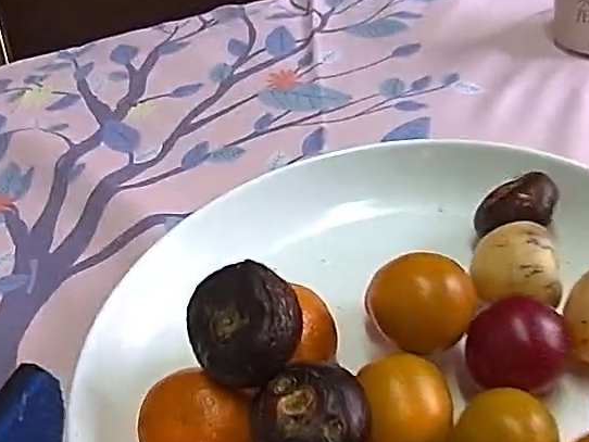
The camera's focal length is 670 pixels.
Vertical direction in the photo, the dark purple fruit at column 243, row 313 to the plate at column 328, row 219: up.
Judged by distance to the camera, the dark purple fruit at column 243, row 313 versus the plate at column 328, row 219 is closer.
